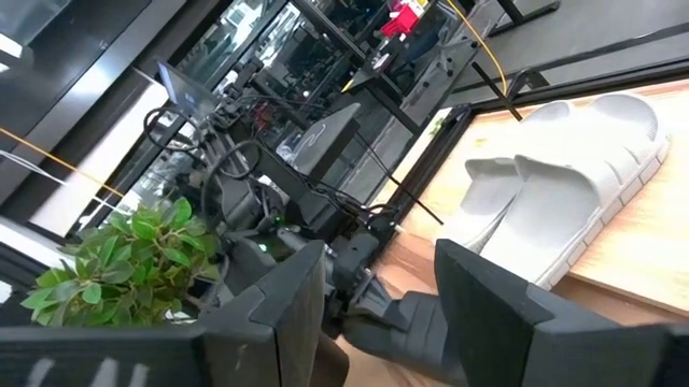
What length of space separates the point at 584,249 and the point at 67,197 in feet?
13.12

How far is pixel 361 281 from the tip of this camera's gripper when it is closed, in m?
0.32

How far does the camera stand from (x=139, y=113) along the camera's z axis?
333.4 centimetres

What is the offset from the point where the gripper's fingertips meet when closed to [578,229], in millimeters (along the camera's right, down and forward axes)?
(202, 15, 216)

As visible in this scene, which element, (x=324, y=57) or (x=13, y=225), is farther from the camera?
(x=324, y=57)

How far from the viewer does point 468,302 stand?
8.2 cm

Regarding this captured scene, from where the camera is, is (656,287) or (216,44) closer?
(656,287)

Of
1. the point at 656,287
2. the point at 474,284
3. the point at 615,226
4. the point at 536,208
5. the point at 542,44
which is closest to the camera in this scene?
the point at 474,284

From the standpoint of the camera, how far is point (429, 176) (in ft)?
2.50

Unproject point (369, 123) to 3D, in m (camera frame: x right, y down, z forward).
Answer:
(0.201, -0.765, 3.766)

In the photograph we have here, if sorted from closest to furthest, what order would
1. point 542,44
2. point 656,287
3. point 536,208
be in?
1. point 656,287
2. point 536,208
3. point 542,44

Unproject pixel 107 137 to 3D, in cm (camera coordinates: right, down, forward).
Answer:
(-228.1, -53.5, 324.3)

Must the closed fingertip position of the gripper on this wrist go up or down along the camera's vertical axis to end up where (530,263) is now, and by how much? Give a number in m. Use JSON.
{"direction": "down", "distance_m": 0.050}

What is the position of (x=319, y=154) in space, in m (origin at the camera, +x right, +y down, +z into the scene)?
(-0.106, -0.133, 1.167)

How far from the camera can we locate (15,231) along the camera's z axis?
9.942 ft

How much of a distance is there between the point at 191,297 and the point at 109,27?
3595mm

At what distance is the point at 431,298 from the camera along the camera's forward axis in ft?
1.41

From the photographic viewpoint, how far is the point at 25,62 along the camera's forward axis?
2.02 metres

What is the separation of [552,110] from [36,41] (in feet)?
12.86

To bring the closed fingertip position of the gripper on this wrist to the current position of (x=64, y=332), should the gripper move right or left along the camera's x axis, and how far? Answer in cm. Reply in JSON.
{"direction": "left", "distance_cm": 4.0}

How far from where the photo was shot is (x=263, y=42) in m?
3.80

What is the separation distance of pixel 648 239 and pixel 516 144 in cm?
16.5

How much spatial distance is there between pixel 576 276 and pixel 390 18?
2.63 meters

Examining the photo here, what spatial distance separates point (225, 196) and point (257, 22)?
3846 mm

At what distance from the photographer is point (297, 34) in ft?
12.81

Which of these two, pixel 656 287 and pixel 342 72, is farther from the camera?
pixel 342 72

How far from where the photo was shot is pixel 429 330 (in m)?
0.40
